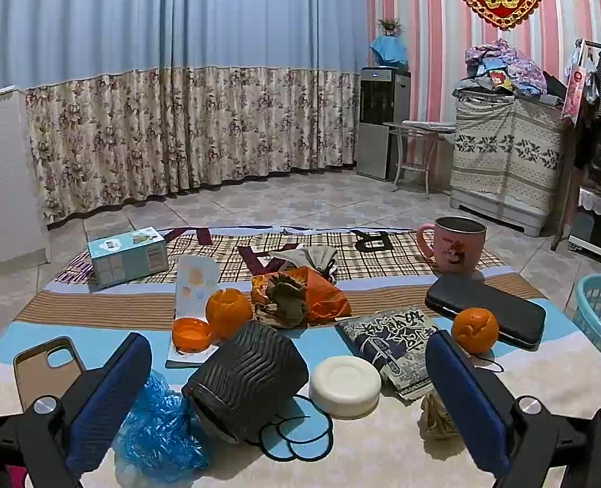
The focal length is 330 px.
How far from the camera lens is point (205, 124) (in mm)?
2347

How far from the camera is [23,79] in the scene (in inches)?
54.51

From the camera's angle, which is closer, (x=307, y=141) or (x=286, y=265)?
(x=286, y=265)

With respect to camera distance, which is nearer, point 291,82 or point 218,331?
point 218,331

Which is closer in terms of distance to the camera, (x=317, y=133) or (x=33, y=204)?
(x=33, y=204)

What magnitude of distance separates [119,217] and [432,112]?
2679 millimetres

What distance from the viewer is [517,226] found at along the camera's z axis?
6.497 ft

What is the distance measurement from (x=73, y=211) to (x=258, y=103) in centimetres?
165.4

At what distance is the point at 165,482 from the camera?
0.174 m

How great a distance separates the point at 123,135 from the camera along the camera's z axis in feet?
6.523

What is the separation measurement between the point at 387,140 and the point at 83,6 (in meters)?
2.653

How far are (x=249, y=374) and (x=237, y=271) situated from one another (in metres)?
0.259

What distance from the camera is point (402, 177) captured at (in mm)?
2869

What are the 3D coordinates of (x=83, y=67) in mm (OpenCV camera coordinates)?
(-1401, -1155, 1620)

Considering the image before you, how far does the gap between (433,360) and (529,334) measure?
296 mm

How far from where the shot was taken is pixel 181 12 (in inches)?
73.01

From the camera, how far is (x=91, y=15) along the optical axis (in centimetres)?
149.6

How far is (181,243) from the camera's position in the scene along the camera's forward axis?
52.6 centimetres

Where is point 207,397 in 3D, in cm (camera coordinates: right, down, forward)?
(-5.8, 9.7, 18.9)

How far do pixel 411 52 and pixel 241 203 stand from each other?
2.101 metres

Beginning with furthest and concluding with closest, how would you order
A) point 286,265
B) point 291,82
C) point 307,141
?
point 307,141, point 291,82, point 286,265

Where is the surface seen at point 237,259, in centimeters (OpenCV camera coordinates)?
(-9.3, 2.4, 49.1)

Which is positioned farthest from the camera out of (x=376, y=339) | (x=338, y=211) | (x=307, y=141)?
(x=307, y=141)
